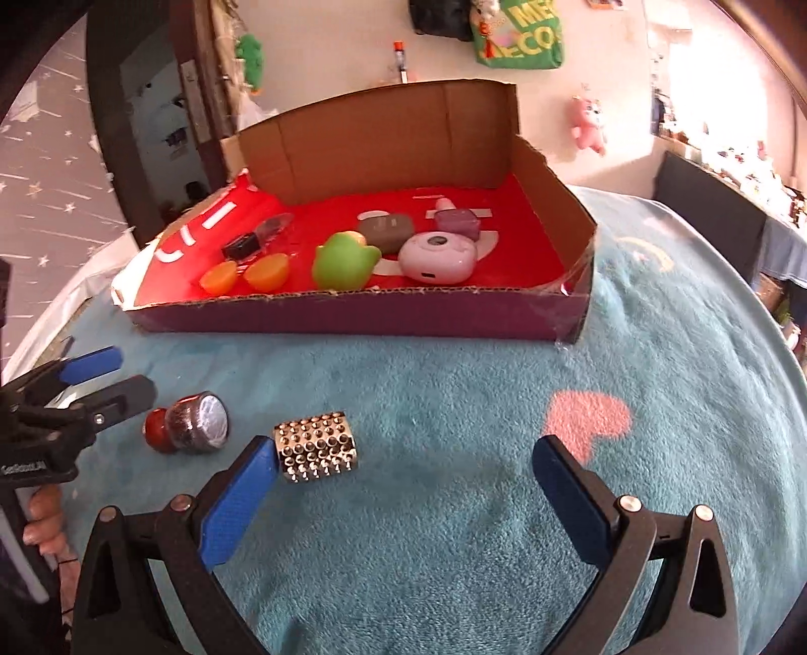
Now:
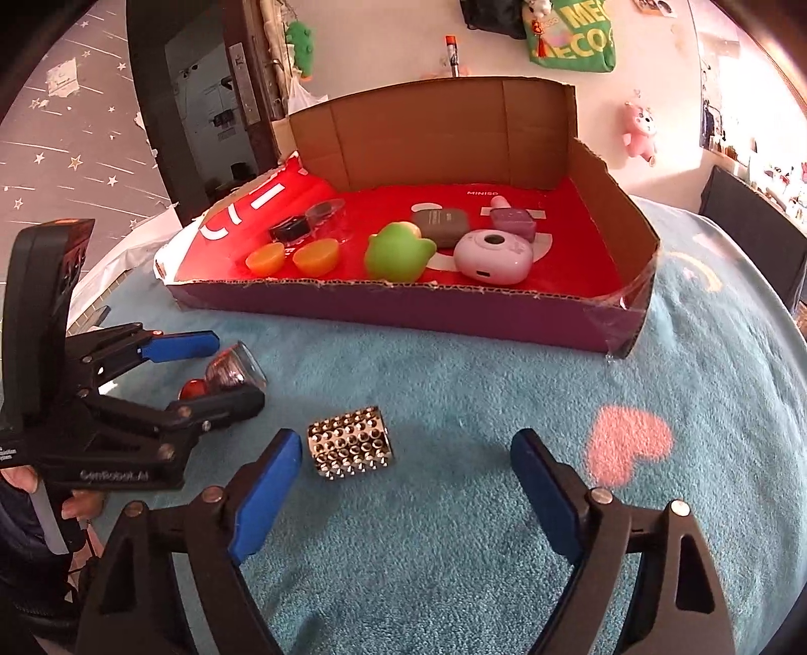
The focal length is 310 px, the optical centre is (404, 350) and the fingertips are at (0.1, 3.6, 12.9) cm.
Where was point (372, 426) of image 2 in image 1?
[340, 431]
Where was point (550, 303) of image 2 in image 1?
[491, 296]
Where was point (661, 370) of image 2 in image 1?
[613, 351]
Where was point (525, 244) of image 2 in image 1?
[468, 242]
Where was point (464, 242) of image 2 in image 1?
[408, 245]
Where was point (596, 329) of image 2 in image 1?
[541, 318]
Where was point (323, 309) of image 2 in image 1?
[274, 323]
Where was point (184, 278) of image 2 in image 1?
[143, 302]
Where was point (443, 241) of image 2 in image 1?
[388, 246]
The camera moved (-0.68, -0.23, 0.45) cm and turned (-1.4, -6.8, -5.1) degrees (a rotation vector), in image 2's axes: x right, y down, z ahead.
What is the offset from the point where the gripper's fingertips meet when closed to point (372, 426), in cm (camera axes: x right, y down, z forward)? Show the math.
Match in image 1: (340, 431)
Lens distortion: too large to triangulate
Depth ≈ 11.5 cm
Right of the camera = (x - centre x) · depth / focal length = (372 - 404) · 11.5 / 310 = -1.2 cm
Down from the camera = (y - centre y) · depth / focal length = (426 - 350) · 11.5 / 310 = 2.8 cm
Offset = (right, down, depth) - fingertips = (-1.2, 2.8, 11.5) - (0.1, 3.6, 12.9) = (-1.3, -0.8, -1.4) cm
Is that point where the fingertips would close? maybe
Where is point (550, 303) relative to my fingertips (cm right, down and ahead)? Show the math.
Match in image 1: (491, 296)
Lens distortion: too large to triangulate
Depth ≈ 11.8 cm
Right of the camera ≈ 6.1 cm
Down from the camera ≈ -2.0 cm
Offset = (right, down, depth) - fingertips = (6.1, -2.0, 11.8) - (0.1, 3.6, 12.9) = (6.0, -5.6, -1.1) cm
Is that point where the fingertips would close? no
